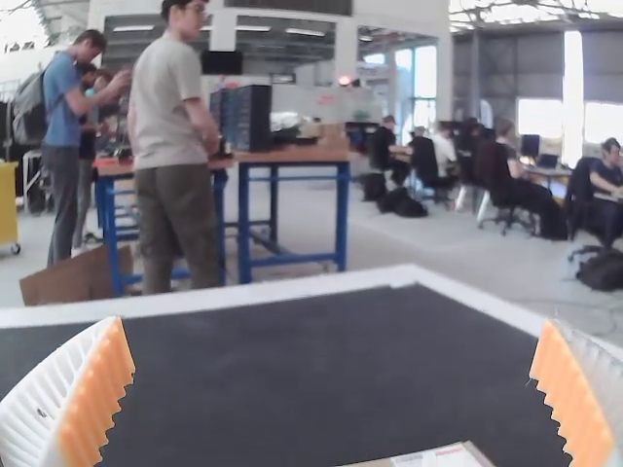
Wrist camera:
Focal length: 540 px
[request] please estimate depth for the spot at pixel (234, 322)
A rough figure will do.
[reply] 3 feet
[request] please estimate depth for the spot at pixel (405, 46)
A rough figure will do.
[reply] 25 feet
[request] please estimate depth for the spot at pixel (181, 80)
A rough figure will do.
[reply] 7 feet
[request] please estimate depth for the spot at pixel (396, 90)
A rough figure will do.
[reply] 26 feet
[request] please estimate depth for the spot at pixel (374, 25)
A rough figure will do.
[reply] 25 feet
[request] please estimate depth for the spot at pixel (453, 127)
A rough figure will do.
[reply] 21 feet
